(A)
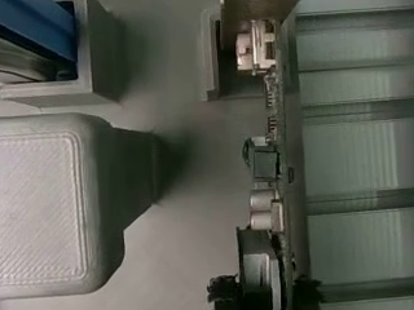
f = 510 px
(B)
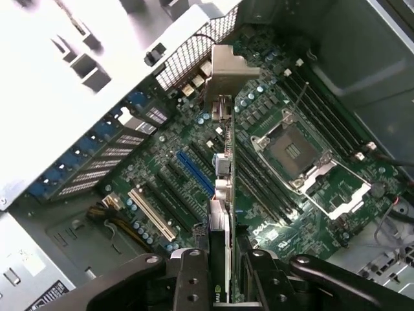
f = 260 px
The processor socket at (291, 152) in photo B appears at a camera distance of 34.3 centimetres.
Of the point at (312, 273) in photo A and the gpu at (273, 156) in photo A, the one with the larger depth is the point at (312, 273) in photo A.
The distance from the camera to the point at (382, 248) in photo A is 22.1 centimetres.
